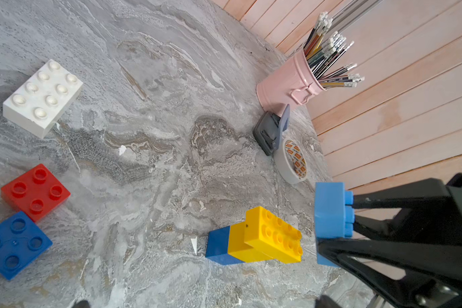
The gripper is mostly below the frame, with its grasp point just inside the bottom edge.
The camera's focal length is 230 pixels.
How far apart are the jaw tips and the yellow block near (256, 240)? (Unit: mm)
118 mm.
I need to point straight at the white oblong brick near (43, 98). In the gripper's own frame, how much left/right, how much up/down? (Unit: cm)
It's 13.7 cm left and 5.9 cm up.
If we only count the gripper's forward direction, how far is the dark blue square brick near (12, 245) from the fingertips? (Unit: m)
Roughly 0.054 m ahead of the tips.
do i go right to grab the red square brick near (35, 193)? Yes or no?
no
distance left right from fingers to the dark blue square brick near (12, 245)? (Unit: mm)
129 mm left, more or less.
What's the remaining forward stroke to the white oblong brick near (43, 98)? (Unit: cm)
Looks like 13.9 cm.
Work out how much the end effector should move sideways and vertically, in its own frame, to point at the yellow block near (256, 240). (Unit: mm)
You'd move 48 mm right and 50 mm down.
